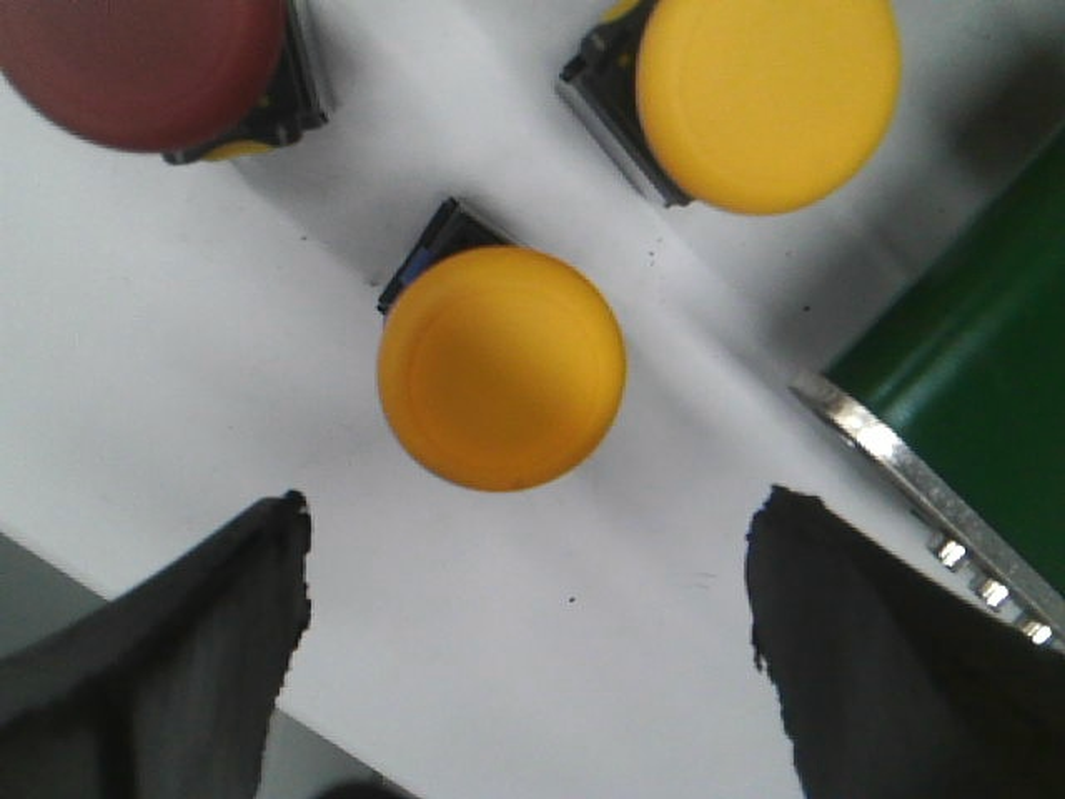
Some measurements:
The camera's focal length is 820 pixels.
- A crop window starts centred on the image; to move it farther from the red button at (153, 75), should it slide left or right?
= right
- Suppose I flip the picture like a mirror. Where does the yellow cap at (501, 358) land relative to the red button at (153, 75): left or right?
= left
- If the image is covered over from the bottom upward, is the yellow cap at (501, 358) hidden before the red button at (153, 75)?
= yes
